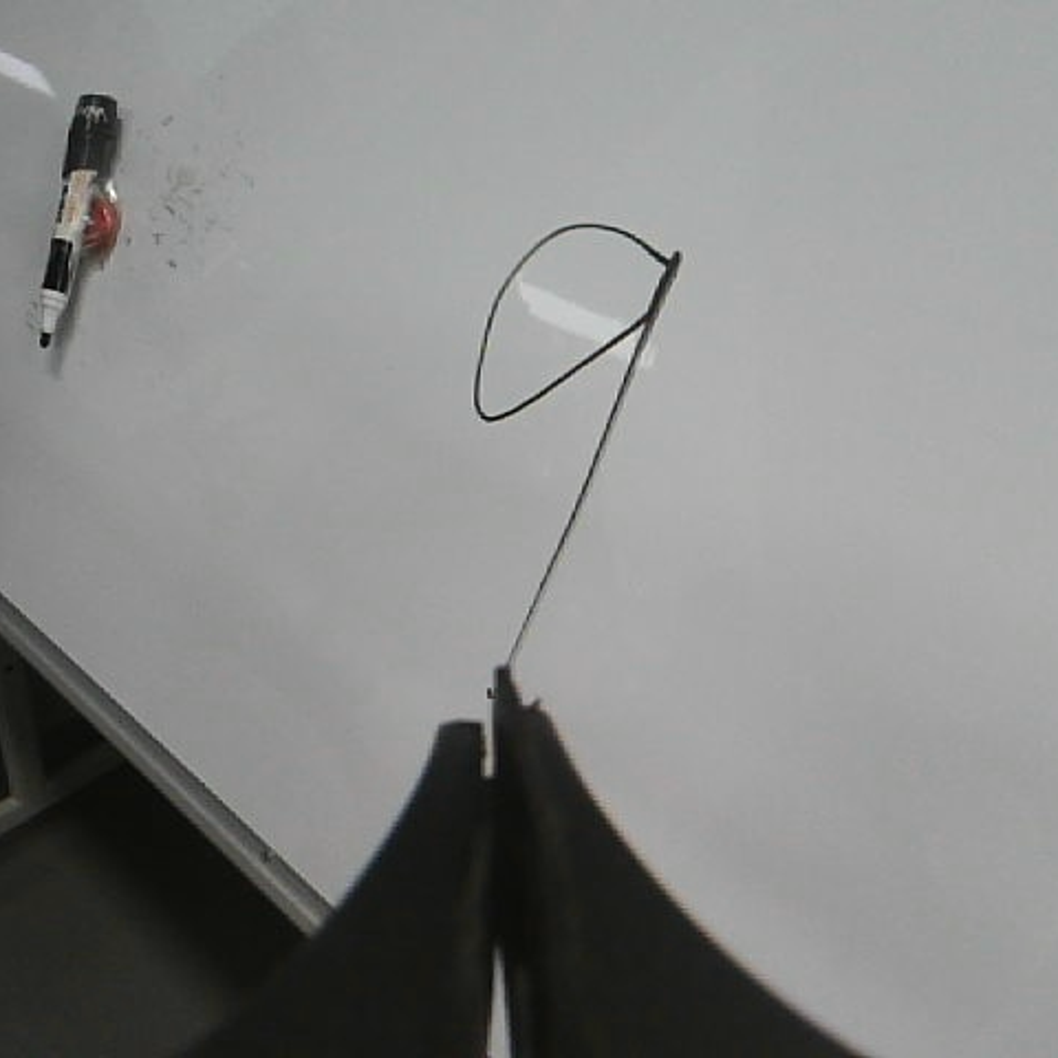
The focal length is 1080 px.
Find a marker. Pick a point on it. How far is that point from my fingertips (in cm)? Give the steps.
Where the fingertips would meet: at (507, 801), depth ≈ 11.7 cm
Marker: at (93, 133), depth ≈ 58.0 cm
Forward = object depth − fingertip depth = 58.0 − 11.7 = 46.3 cm
Right of the fingertips ≈ -20.8 cm
Down from the fingertips ≈ -22.8 cm
Distance = √(forward² + right² + down²) = √(46.3² + (-20.8)² + (-22.8)²) = 55.6 cm
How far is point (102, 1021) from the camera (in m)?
1.215
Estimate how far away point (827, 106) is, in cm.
40.5
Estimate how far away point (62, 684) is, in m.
0.593
